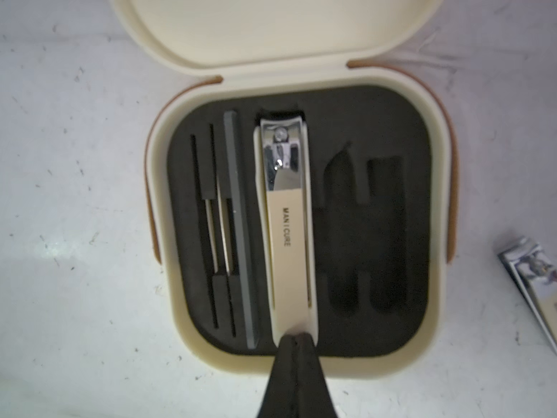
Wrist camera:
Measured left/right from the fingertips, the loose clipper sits 9.8 centimeters to the right.
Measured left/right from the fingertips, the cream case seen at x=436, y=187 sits 4.8 centimeters to the right.
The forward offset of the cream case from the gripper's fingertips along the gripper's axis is 1.5 centimeters.
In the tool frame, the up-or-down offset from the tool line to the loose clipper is 1.7 centimeters up.
